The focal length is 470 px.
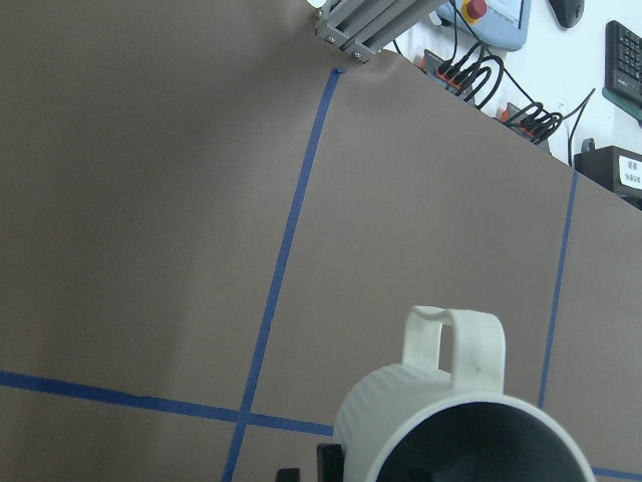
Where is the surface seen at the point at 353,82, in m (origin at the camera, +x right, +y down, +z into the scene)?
(0.034, -0.169, 0.489)

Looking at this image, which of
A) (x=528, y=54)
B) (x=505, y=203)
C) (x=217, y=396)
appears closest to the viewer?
(x=217, y=396)

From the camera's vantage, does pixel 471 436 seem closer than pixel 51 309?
Yes

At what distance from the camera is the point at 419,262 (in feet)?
1.696

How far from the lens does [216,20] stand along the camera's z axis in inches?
16.63

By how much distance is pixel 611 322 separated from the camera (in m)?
0.682

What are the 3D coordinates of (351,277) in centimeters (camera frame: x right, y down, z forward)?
(3.0, 3.4, 47.4)

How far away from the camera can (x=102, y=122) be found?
0.372 m

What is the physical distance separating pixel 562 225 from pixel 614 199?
0.138 meters

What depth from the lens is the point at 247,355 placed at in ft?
1.363

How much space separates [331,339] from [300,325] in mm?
37

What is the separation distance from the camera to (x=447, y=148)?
548 mm

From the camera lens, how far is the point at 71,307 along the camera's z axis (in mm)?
353

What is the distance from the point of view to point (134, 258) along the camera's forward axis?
1.235ft

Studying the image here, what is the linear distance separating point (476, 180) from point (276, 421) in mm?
361

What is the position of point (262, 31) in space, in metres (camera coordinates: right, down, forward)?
(-0.056, -0.202, 0.443)

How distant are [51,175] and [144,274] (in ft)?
0.334

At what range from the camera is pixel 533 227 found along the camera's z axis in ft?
2.007

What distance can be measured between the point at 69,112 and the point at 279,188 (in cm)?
18.2

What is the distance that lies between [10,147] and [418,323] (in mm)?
322

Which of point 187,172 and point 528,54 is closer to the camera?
point 187,172

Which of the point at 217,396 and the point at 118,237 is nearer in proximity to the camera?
the point at 118,237

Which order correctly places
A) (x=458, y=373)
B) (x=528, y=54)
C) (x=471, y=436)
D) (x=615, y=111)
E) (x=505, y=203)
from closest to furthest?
(x=458, y=373) → (x=471, y=436) → (x=505, y=203) → (x=528, y=54) → (x=615, y=111)
